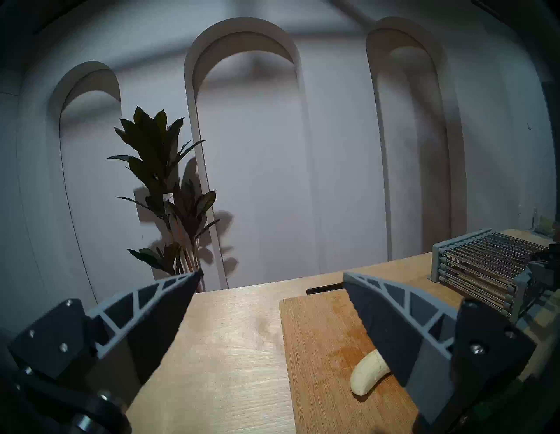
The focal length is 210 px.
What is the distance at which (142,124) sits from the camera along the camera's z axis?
1.035 m

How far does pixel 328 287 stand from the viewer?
0.486 metres

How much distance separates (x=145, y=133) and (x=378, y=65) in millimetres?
1810

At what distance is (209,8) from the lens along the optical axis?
4.073 feet

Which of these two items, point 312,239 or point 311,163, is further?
point 312,239

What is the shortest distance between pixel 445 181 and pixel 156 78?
2.466 metres

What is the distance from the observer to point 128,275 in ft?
5.573

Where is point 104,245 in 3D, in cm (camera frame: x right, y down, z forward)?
(-145.2, 25.5, 164.5)

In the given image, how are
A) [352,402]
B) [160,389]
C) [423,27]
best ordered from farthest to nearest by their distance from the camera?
[423,27] → [160,389] → [352,402]

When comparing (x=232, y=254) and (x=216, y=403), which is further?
(x=232, y=254)

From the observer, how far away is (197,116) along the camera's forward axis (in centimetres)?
154.9

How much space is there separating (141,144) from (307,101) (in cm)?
107.1

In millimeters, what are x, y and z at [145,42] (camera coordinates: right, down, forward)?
(-927, -1239, 1247)

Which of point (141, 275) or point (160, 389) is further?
point (141, 275)

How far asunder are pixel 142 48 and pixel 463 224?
9.510 ft

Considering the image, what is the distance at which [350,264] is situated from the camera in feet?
5.265

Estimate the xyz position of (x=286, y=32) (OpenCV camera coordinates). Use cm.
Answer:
(8.3, -127.0, 131.7)

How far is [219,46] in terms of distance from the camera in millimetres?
1468

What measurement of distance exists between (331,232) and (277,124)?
913mm

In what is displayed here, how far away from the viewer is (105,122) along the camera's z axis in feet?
4.885

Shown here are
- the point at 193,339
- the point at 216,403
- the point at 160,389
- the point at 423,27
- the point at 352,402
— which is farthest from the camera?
the point at 423,27

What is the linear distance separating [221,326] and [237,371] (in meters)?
0.129

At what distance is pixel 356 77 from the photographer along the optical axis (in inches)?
54.74
